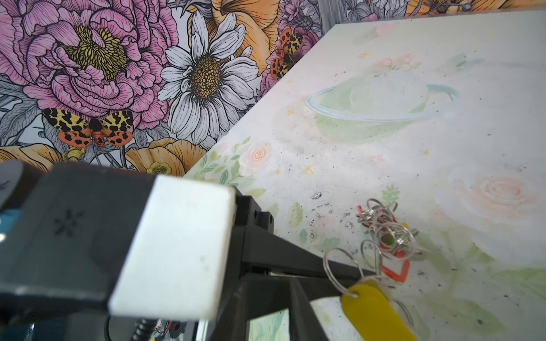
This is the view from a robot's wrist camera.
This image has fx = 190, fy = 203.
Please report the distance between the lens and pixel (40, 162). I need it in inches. 17.0 inches or so.
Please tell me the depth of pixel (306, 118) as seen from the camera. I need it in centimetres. It's roughly 44.3 centimetres from the lens.
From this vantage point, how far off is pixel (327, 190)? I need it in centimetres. Maybe 32.4 centimetres.
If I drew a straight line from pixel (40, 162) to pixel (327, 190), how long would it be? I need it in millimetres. Roughly 628 millimetres.
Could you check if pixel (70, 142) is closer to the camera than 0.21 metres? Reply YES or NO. NO.
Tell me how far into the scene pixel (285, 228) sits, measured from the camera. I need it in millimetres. Somewhere near 326 millimetres.
